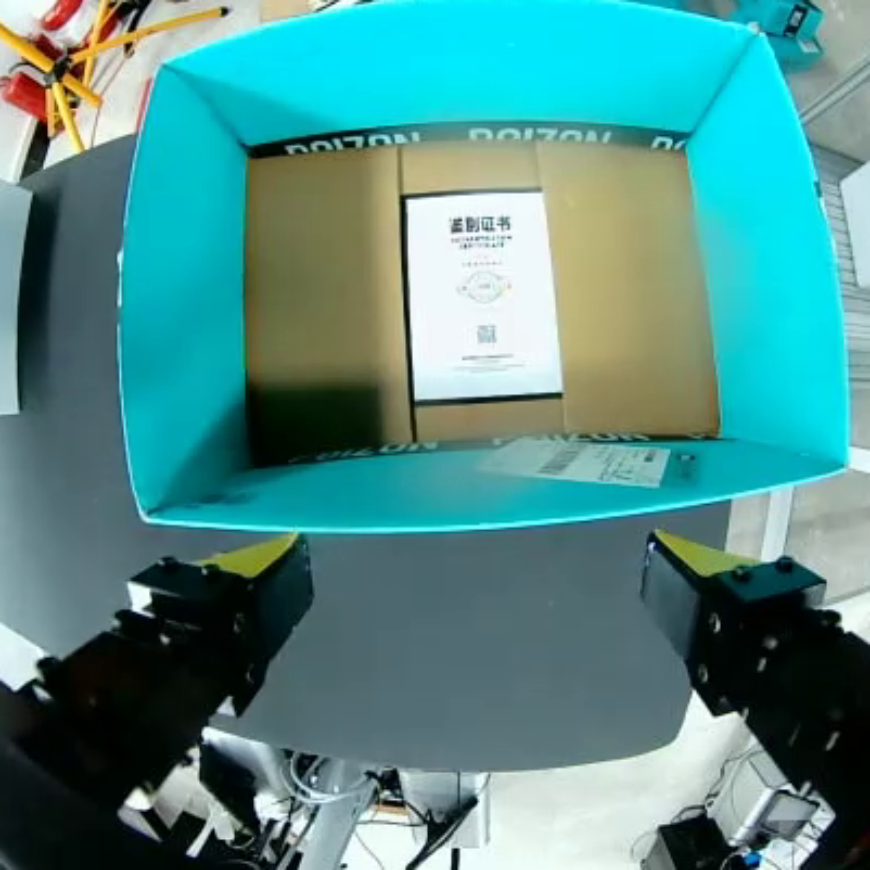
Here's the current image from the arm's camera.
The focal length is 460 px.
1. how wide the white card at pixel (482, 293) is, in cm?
11.4
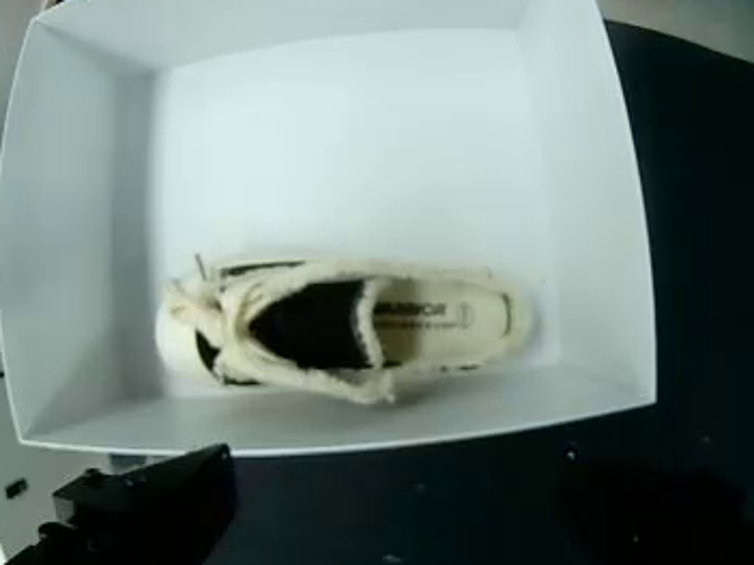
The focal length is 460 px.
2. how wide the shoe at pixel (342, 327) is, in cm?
7.4
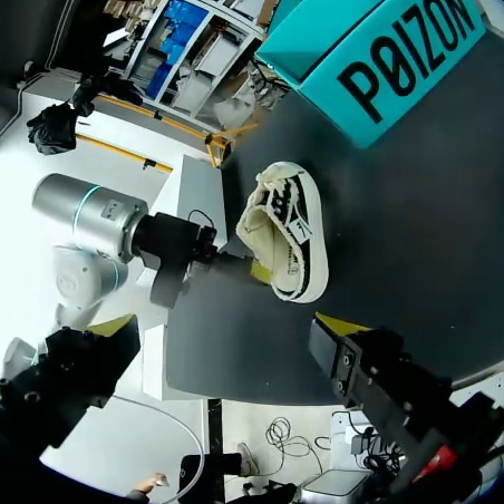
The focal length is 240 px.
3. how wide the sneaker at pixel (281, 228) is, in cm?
12.6
